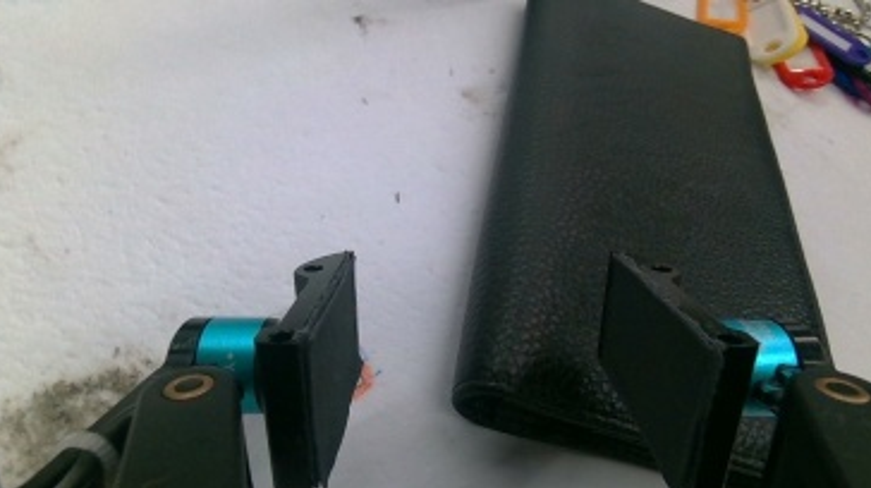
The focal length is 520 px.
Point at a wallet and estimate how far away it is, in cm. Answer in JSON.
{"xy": [637, 173], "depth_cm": 15.3}
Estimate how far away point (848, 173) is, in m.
0.218
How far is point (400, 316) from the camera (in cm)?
13.2
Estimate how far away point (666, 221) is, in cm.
14.1
